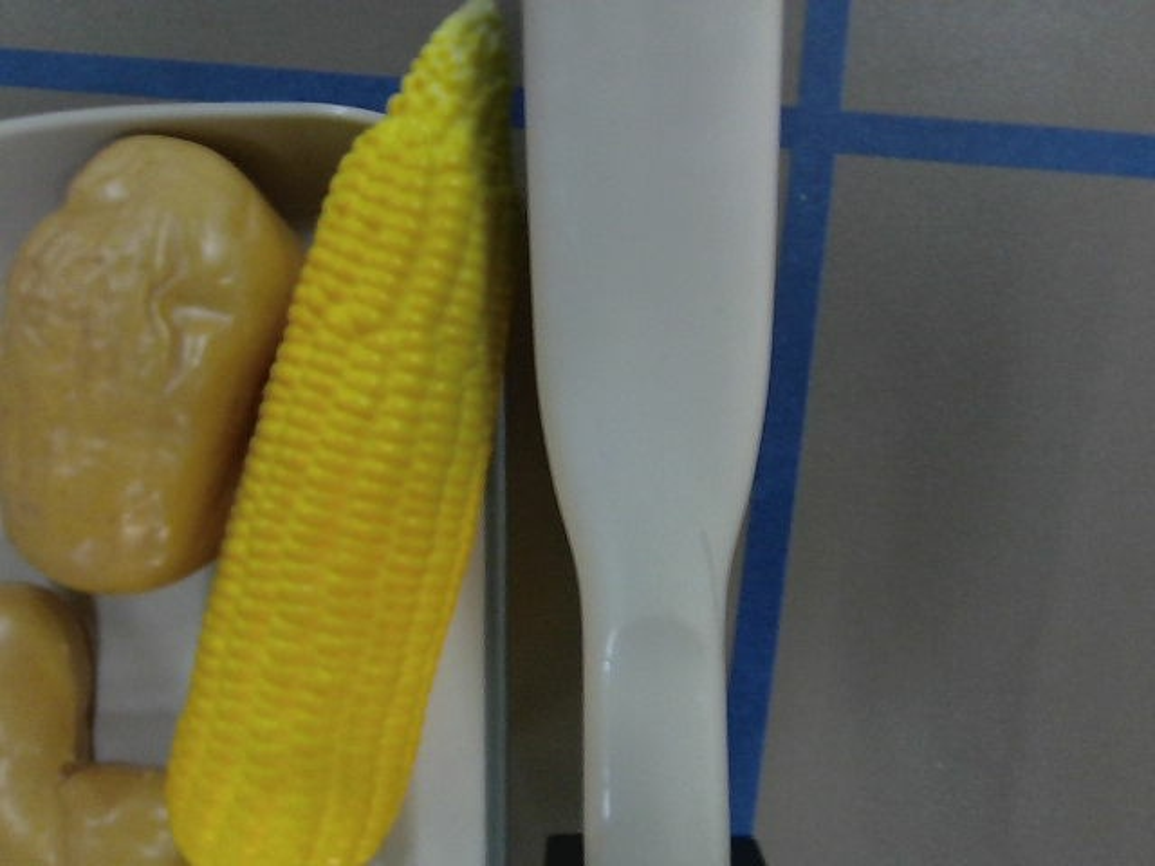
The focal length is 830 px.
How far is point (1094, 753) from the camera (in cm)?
18.7
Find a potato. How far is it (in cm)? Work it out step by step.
Position in the image: (150, 289)
Opposite edges: (62, 583), (192, 143)
Size in pixels = √((192 − 62)² + (583 − 143)²) = 459 px
True size ≈ 8.9 cm
Distance from the camera = focal length × true size / size in pixels = 830 × 8.9 / 459 = 16.1 cm
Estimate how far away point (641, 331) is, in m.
0.12
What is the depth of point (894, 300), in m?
0.19
